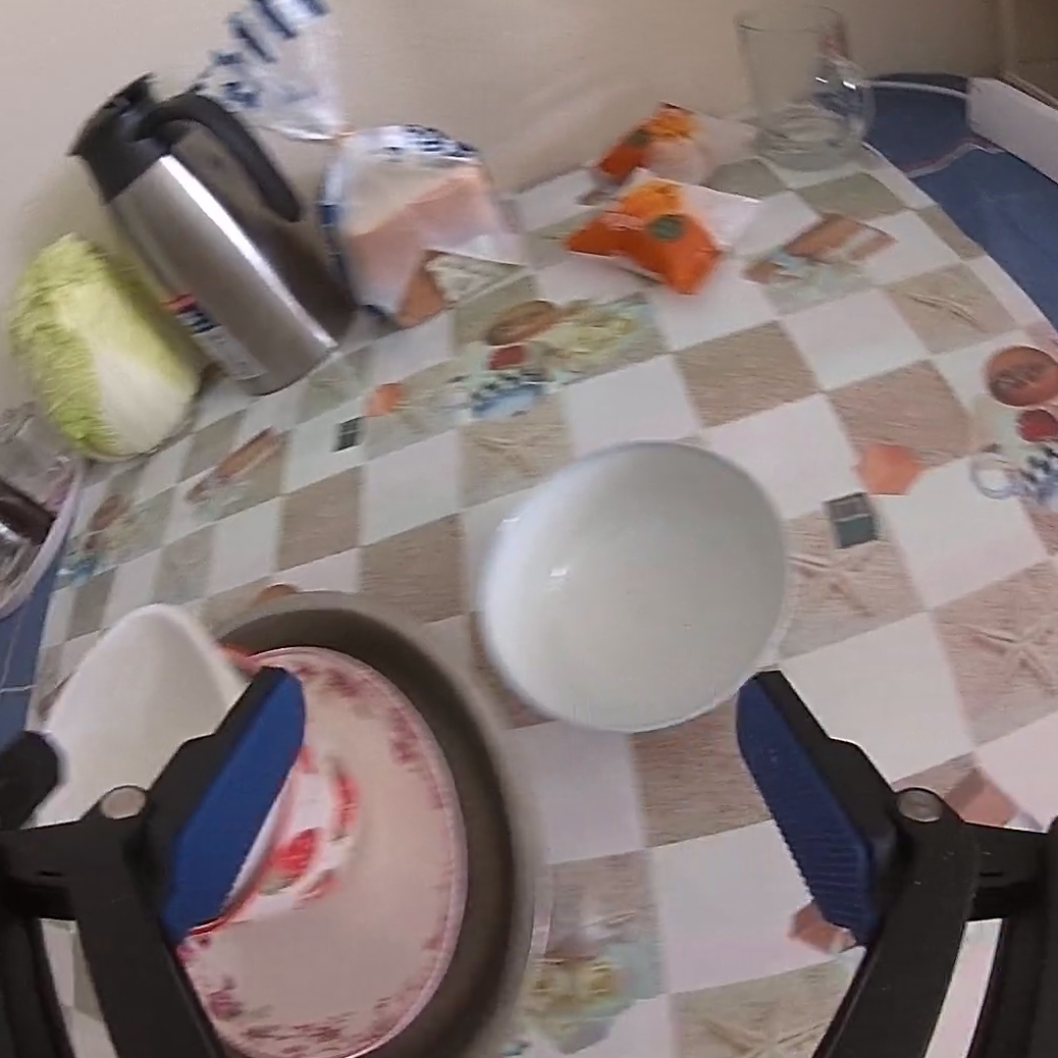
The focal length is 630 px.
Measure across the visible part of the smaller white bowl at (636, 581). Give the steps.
Real span ≈ 11.3 cm
Edge pixels: (527, 699), (748, 477)
Span in the image = √((748 - 527)² + (699 - 477)²) = 313 px
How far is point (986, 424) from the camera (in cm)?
23.4
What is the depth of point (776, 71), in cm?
34.6
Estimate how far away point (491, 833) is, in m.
0.182
